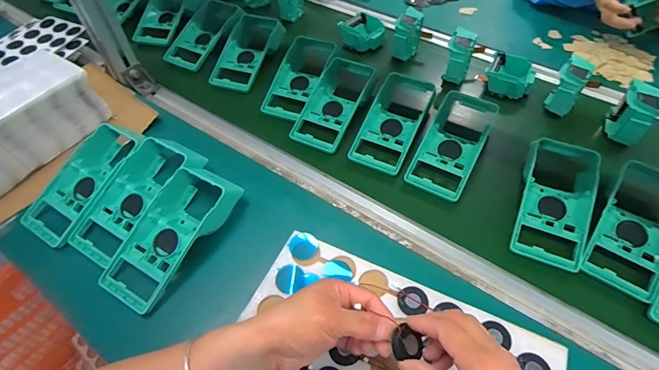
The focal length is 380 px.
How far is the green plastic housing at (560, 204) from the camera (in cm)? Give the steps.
Opposite edges: (568, 143), (542, 263)
Physical span ≈ 16.1 cm
Span in the image = √((568 − 542)² + (263 − 143)²) = 123 px
Depth = focal length × physical span ÷ span in the image = 380 × 16.1 ÷ 123 = 49.7 cm
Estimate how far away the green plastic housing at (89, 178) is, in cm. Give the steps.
Opposite edges: (122, 127), (38, 238)
Physical span ≈ 19.2 cm
Span in the image = √((122 − 38)² + (238 − 127)²) = 139 px
Depth = focal length × physical span ÷ span in the image = 380 × 19.2 ÷ 139 = 52.5 cm
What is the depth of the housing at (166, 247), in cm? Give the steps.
Opposite edges: (217, 175), (122, 303)
Physical span ≈ 19.9 cm
Span in the image = √((217 − 122)² + (303 − 175)²) = 159 px
Depth = focal length × physical span ÷ span in the image = 380 × 19.9 ÷ 159 = 47.6 cm
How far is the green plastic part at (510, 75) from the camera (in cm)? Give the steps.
Opposite edges: (485, 70), (533, 82)
Physical span ≈ 8.8 cm
Span in the image = √((533 − 485)² + (82 − 70)²) = 49 px
Depth = focal length × physical span ÷ span in the image = 380 × 8.8 ÷ 49 = 68.2 cm
